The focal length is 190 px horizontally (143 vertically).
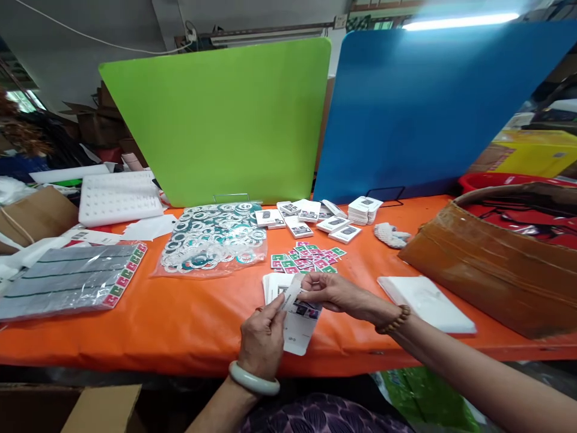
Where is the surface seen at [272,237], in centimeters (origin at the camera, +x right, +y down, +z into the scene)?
(-5.7, 9.1, 63.6)

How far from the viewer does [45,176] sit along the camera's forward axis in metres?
0.666

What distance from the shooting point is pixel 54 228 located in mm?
553

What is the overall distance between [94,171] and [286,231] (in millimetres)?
969

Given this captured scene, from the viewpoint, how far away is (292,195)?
0.801 meters

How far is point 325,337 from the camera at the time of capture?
38.0cm

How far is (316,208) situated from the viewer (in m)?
0.735

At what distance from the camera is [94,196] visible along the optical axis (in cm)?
66.5

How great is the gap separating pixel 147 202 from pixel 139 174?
233 millimetres

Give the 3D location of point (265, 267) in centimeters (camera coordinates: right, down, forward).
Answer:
(-6.6, 18.7, 52.3)

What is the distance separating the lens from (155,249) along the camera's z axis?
1.830 feet

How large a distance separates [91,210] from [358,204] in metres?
1.014

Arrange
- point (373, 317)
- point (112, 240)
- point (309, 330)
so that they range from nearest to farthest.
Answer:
point (373, 317) → point (309, 330) → point (112, 240)

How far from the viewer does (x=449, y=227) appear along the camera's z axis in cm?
44.1

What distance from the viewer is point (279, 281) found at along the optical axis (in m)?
0.445

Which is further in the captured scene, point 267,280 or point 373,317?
point 267,280

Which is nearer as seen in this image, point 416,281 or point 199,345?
point 199,345

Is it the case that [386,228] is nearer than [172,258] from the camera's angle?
No

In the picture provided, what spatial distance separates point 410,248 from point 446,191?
24.30 inches

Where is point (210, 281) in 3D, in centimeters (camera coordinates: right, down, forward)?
(-20.5, 22.6, 46.7)

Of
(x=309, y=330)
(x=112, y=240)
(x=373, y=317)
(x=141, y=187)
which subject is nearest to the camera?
(x=373, y=317)

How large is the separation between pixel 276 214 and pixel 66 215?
837 millimetres

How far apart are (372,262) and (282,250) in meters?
0.247
